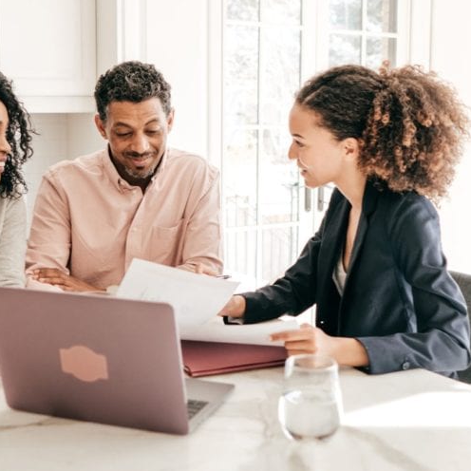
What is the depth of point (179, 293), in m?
1.498
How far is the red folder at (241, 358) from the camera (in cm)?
155.3
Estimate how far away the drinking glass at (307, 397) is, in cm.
114.9
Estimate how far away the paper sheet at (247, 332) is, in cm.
160.3
